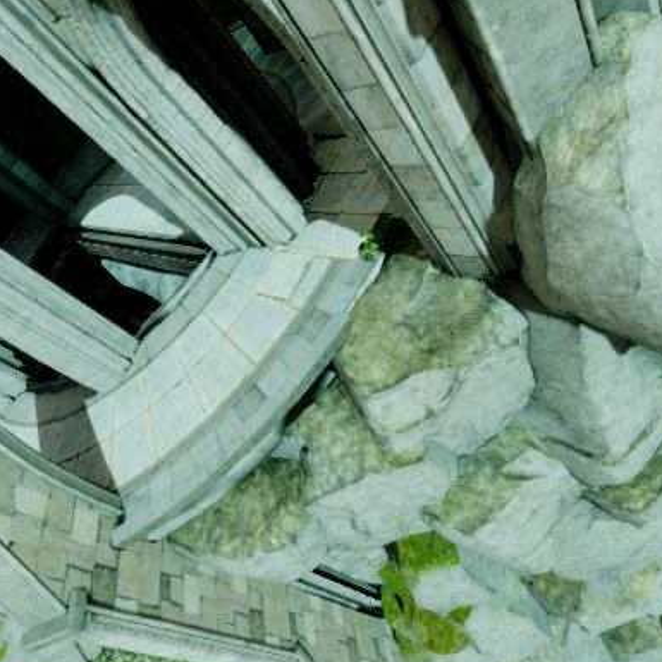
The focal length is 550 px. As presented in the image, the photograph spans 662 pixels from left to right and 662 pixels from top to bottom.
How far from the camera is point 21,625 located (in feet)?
20.9

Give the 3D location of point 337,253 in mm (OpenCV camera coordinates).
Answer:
(61, -1118, 7971)

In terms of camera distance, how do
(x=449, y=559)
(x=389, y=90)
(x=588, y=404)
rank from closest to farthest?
(x=389, y=90) → (x=588, y=404) → (x=449, y=559)

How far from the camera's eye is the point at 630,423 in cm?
667

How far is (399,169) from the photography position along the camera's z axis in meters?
5.39

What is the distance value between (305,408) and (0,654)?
2025 centimetres

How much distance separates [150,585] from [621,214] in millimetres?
7210

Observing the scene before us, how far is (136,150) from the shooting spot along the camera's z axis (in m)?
7.61

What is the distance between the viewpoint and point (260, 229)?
8.61 meters

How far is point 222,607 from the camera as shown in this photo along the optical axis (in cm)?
863

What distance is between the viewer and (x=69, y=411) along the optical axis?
973 centimetres

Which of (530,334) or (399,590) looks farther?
(399,590)

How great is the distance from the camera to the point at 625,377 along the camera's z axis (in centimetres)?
648

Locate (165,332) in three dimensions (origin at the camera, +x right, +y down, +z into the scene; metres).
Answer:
(-2.92, 0.03, 9.36)

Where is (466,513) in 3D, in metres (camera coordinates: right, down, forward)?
(1.69, 2.33, 7.31)

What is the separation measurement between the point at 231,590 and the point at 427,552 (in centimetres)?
340

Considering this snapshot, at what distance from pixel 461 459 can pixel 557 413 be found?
1396 mm

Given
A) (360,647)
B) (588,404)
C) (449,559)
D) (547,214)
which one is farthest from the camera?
(360,647)

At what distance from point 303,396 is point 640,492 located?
4.20m

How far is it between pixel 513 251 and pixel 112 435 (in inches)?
258

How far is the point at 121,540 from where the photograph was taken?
7.18 meters

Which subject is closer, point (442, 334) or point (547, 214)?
point (547, 214)

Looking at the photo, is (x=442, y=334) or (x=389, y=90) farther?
(x=442, y=334)
